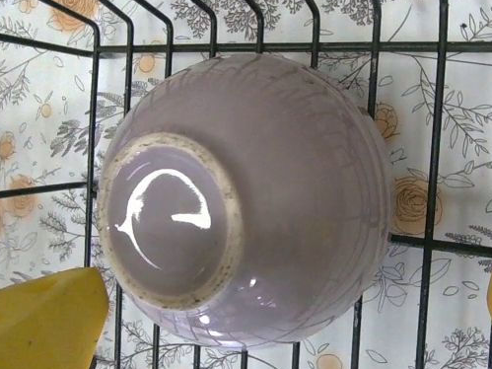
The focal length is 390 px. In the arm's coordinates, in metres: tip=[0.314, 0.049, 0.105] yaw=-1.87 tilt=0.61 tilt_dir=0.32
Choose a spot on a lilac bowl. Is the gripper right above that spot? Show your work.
Lilac bowl: pixel (251, 206)
Going straight down, the gripper lands at: (306, 276)
Gap right in the image ≈ -0.009 m
Gap up in the image ≈ 0.019 m
Image right, in the arm's axes = (cos(yaw), sin(yaw)) = (cos(-1.87), sin(-1.87)) = (-0.295, -0.956)
Image up, in the arm's axes = (-sin(yaw), cos(yaw)) = (0.956, -0.295)
Move = gap right * image right + gap up * image up = -0.009 * (-0.295, -0.956) + 0.019 * (0.956, -0.295) = (0.021, 0.003) m
Target = tip + move = (0.314, 0.049) + (0.021, 0.003) = (0.335, 0.052) m
Length of the move = sqrt(0.021^2 + 0.003^2) = 0.021 m
Lined up (within 0.02 m)? 0.021 >= 0.02, so no
